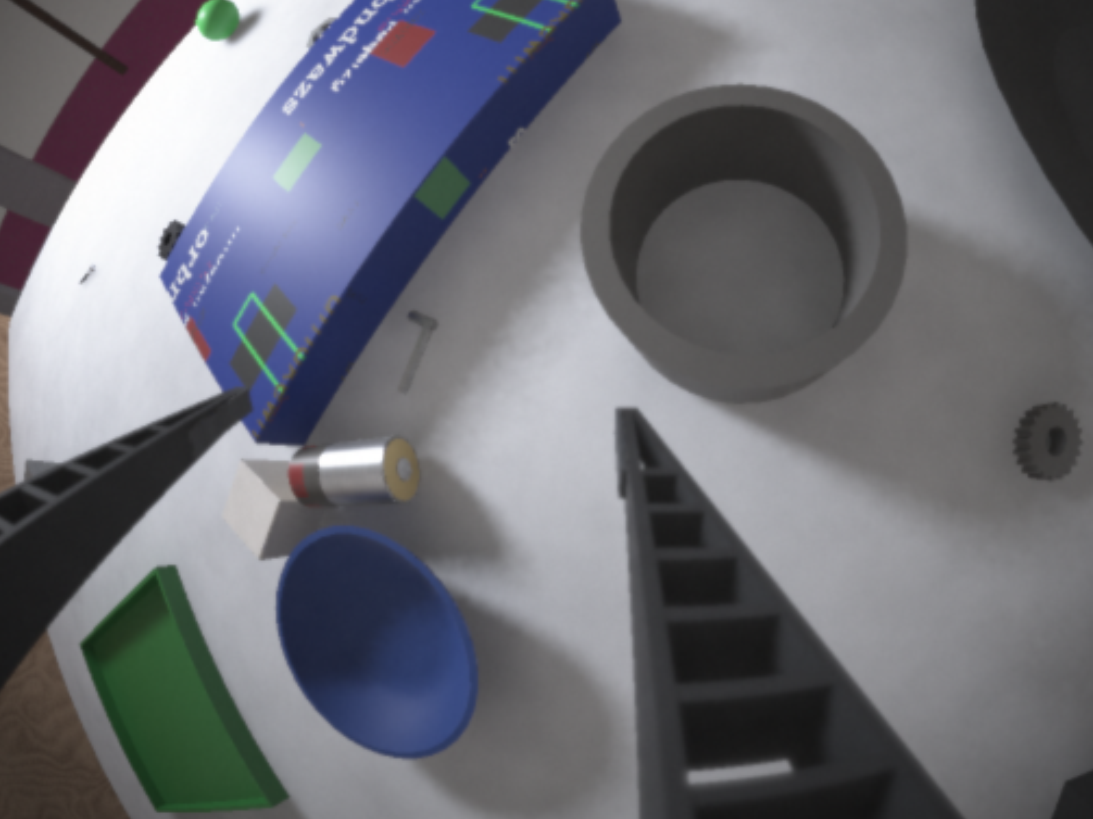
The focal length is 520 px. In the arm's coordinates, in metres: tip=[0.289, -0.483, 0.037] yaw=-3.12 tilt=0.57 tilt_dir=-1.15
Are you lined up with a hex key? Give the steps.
Hex key: at (418, 348)
Spot straight below the gripper: (528, 427)
Gap right in the picture ≈ -0.047 m
Gap up in the picture ≈ 0.029 m
Picture right, in the arm's axes = (cos(yaw), sin(yaw)) = (cos(-3.12), sin(-3.12)) = (-1.000, -0.022)
Picture up, in the arm's axes = (-sin(yaw), cos(yaw)) = (0.022, -1.000)
Move = gap right × picture right + gap up × picture up = -0.047 × (-1.000, -0.022) + 0.029 × (0.022, -1.000) = (0.048, -0.028) m
Goal = tip + move = (0.289, -0.483) + (0.048, -0.028) = (0.337, -0.511) m
Length of the move = √(0.048² + (-0.028)²) = 0.056 m
Lined up (within 0.02 m)? 0.056 ≥ 0.02, so no
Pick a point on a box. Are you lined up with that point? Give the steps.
Box: at (370, 166)
Spot straight below the gripper: (528, 427)
Gap right in the picture ≈ -0.065 m
Gap up in the picture ≈ 0.100 m
Picture right, in the arm's axes = (cos(yaw), sin(yaw)) = (cos(-3.12), sin(-3.12)) = (-1.000, -0.022)
Picture up, in the arm's axes = (-sin(yaw), cos(yaw)) = (0.022, -1.000)
Move = gap right × picture right + gap up × picture up = -0.065 × (-1.000, -0.022) + 0.100 × (0.022, -1.000) = (0.067, -0.099) m
Goal = tip + move = (0.289, -0.483) + (0.067, -0.099) = (0.356, -0.582) m
Length of the move = √(0.067² + (-0.099)²) = 0.120 m
Lined up (within 0.02 m)? 0.120 ≥ 0.02, so no
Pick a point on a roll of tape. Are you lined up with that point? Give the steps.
Roll of tape: at (759, 153)
Spot straight below the gripper: (528, 427)
Gap right in the picture ≈ 0.086 m
Gap up in the picture ≈ 0.092 m
Picture right, in the arm's axes = (cos(yaw), sin(yaw)) = (cos(-3.12), sin(-3.12)) = (-1.000, -0.022)
Picture up, in the arm's axes = (-sin(yaw), cos(yaw)) = (0.022, -1.000)
Move = gap right × picture right + gap up × picture up = 0.086 × (-1.000, -0.022) + 0.092 × (0.022, -1.000) = (-0.084, -0.094) m
Goal = tip + move = (0.289, -0.483) + (-0.084, -0.094) = (0.205, -0.577) m
Length of the move = √((-0.084)² + (-0.094)²) = 0.126 m
Lined up (within 0.02 m)? 0.126 ≥ 0.02, so no
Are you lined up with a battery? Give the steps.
Battery: at (355, 472)
Spot straight below the gripper: (528, 427)
Gap right in the picture ≈ -0.057 m
Gap up in the picture ≈ -0.021 m
Picture right, in the arm's axes = (cos(yaw), sin(yaw)) = (cos(-3.12), sin(-3.12)) = (-1.000, -0.022)
Picture up, in the arm's axes = (-sin(yaw), cos(yaw)) = (0.022, -1.000)
Move = gap right × picture right + gap up × picture up = -0.057 × (-1.000, -0.022) + (-0.021) × (0.022, -1.000) = (0.057, 0.022) m
Goal = tip + move = (0.289, -0.483) + (0.057, 0.022) = (0.346, -0.461) m
Length of the move = √(0.057² + 0.022²) = 0.061 m
Lined up (within 0.02 m)? 0.061 ≥ 0.02, so no
